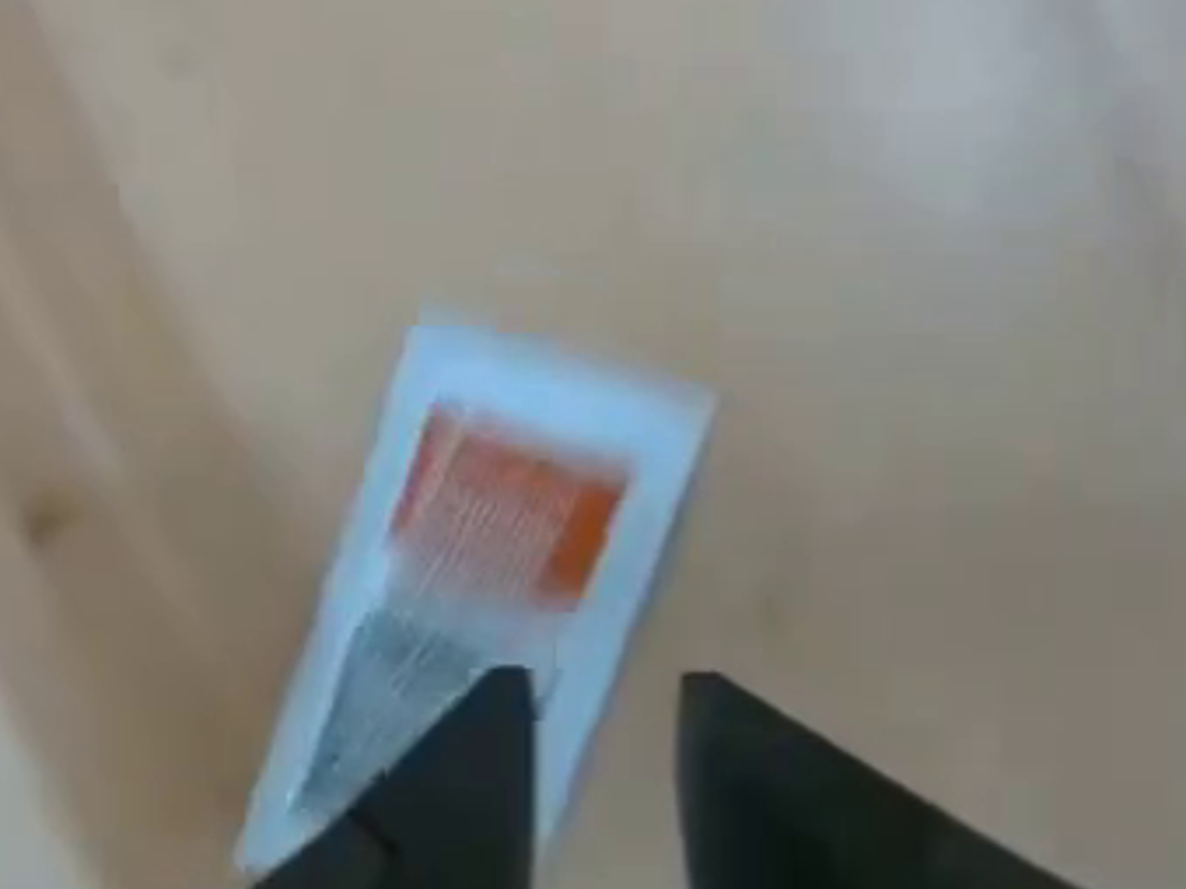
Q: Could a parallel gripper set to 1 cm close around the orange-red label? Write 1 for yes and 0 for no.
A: 0
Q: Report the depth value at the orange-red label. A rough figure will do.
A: roughly 12 cm
